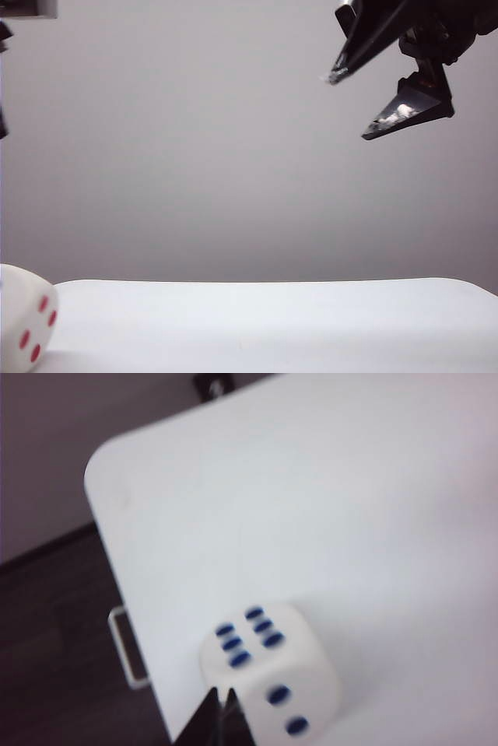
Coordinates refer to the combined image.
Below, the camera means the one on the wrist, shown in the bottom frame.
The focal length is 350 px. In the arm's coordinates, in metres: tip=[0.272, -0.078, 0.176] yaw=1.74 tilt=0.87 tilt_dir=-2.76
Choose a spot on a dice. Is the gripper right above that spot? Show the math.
Dice: pixel (268, 672)
Where the gripper would land: (288, 694)
Error right in the image ~ -0.010 m
Error up in the image ~ 0.012 m
Image right, in the arm's axes = (cos(yaw), sin(yaw)) = (cos(1.74), sin(1.74)) = (-0.168, 0.986)
Image up, in the arm's axes = (-sin(yaw), cos(yaw)) = (-0.986, -0.168)
Move = error right * image right + error up * image up = -0.010 * (-0.168, 0.986) + 0.012 * (-0.986, -0.168) = (-0.010, -0.012) m
Target = tip + move = (0.272, -0.078) + (-0.010, -0.012) = (0.262, -0.090) m
Distance to move = sqrt((-0.010)**2 + (-0.012)**2) = 0.016 m
Lined up (within 0.02 m)? 0.016 < 0.02, so yes
